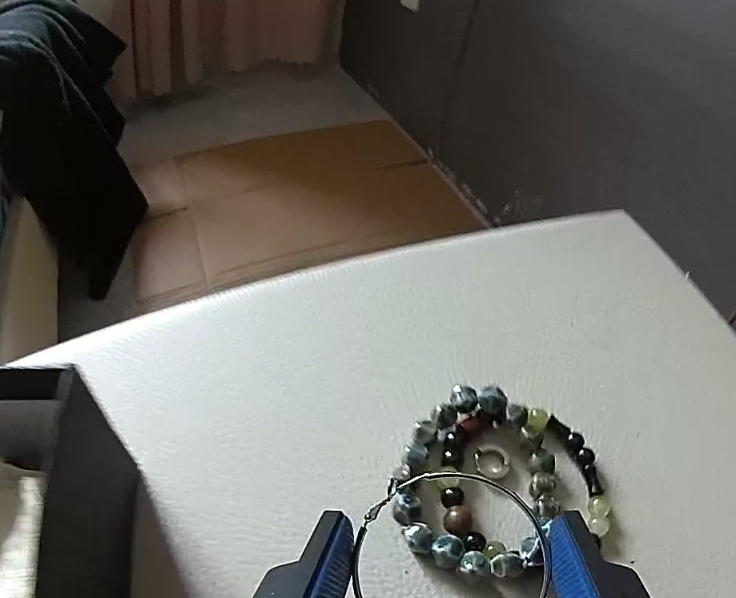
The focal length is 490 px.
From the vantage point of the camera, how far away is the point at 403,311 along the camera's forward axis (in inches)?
8.00

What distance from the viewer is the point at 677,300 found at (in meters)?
0.224

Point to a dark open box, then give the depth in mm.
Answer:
(85, 479), 105 mm

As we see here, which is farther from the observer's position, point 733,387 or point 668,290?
point 668,290

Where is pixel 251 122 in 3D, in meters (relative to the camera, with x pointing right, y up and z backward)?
(-0.317, 0.474, -1.227)

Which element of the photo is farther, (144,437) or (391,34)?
(391,34)

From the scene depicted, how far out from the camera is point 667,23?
1.635 feet

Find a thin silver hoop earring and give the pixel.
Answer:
(451, 571)

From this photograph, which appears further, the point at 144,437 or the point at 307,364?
the point at 307,364

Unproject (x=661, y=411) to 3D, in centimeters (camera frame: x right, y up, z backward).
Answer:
(12.3, -4.4, -17.6)

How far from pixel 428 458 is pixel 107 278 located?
81.7 centimetres

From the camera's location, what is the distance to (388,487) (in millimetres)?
150

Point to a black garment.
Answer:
(53,103)

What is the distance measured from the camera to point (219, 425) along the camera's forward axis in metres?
0.162

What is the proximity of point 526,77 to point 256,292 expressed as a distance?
76.5cm

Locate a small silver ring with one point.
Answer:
[493,463]

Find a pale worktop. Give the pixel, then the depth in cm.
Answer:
[605, 335], 20.3 cm

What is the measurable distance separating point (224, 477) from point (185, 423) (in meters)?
0.026

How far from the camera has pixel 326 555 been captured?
0.296ft

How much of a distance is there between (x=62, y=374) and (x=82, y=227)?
29.22 inches

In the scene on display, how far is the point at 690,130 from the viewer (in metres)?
0.516

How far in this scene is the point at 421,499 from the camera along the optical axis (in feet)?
0.480
